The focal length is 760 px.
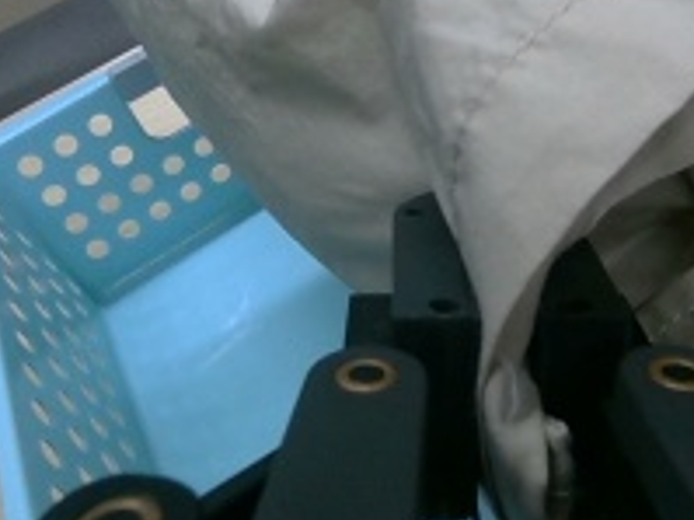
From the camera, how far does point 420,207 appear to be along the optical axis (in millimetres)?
105

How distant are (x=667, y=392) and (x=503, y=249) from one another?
0.022m

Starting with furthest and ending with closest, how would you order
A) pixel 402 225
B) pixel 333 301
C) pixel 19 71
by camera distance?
pixel 19 71 > pixel 333 301 > pixel 402 225

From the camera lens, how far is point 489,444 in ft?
0.259

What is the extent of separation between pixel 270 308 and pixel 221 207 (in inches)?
2.47

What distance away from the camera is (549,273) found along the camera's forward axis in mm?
85

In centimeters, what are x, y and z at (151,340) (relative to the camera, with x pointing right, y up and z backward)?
(-7.6, -3.1, -31.1)

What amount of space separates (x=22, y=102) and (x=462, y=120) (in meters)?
2.210

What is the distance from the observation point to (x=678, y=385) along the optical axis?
0.222ft

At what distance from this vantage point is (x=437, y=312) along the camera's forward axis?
0.258 feet

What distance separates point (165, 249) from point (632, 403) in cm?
29.1

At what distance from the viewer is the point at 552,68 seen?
3.12 inches

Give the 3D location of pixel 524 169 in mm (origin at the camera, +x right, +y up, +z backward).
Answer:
(19, 10, -79)

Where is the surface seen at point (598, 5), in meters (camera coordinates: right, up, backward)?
(0.028, 0.028, -0.079)

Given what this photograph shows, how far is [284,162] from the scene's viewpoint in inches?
5.43

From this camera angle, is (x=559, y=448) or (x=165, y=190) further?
(x=165, y=190)

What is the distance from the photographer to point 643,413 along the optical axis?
0.065 metres

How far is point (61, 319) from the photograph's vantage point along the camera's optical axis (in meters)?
0.276

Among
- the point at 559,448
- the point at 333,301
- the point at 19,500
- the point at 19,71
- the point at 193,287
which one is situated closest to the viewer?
the point at 559,448

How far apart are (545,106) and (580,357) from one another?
0.088 feet

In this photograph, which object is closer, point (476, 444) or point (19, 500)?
point (476, 444)

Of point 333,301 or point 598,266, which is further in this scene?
point 333,301
